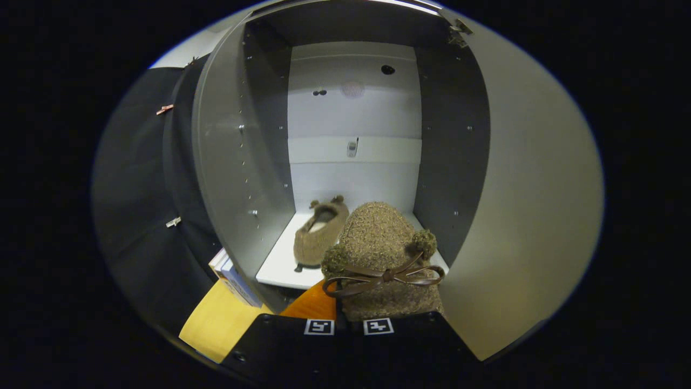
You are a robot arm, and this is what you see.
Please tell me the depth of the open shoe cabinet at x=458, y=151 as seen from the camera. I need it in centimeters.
I'd say 23.7 cm.
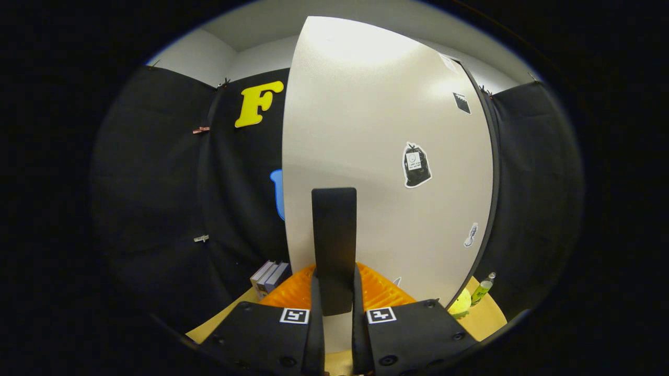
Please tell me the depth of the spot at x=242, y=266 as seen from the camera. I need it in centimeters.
I'd say 80.0 cm.
